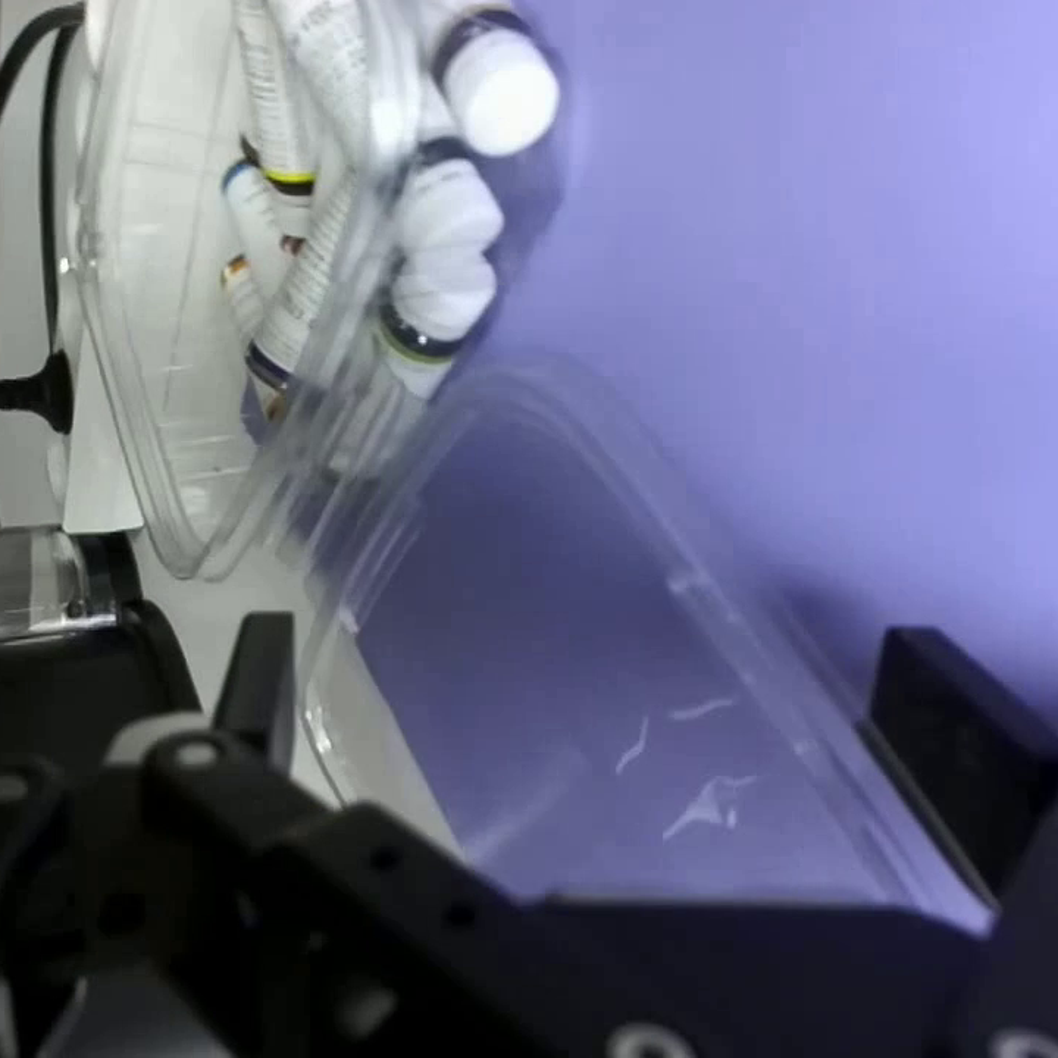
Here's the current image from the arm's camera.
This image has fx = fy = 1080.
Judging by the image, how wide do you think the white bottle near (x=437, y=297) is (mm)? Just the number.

22

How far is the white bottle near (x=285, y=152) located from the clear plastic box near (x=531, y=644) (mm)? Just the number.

149

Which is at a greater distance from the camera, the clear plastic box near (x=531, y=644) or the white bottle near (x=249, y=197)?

white bottle

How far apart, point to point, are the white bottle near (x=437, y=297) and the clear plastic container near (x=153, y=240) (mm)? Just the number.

227

